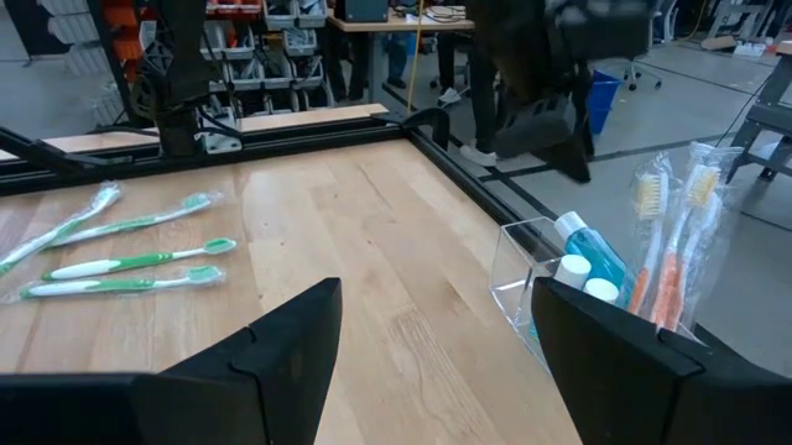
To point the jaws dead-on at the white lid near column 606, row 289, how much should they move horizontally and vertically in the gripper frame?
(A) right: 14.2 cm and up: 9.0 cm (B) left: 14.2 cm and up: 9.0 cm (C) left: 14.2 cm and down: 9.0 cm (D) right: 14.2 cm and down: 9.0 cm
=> D
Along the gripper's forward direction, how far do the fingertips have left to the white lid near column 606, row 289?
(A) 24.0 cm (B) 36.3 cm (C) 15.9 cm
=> C
